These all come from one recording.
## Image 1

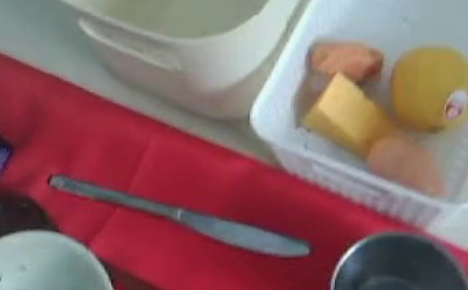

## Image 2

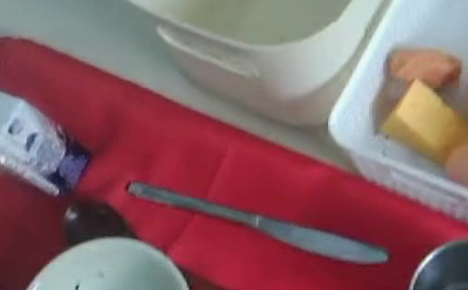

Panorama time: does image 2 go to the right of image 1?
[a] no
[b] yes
a
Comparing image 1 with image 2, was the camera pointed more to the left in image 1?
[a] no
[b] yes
a
